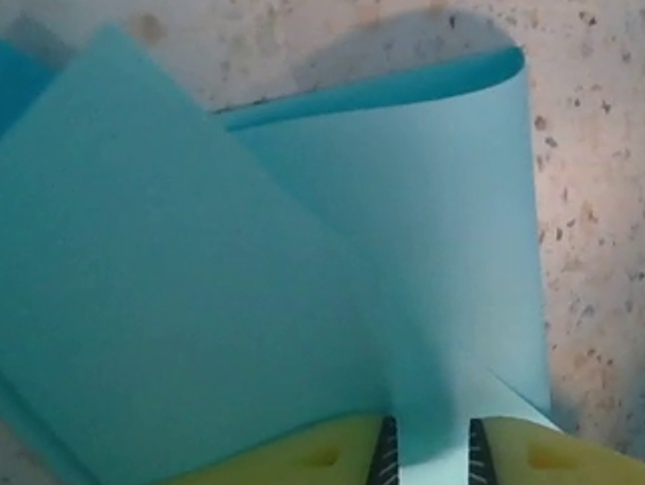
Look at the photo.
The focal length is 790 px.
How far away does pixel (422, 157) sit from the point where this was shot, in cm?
8.8 centimeters
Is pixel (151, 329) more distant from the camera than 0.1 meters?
no
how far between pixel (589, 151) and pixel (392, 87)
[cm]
4.0 centimeters
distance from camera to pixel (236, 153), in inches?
3.0 inches
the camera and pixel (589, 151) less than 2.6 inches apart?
no
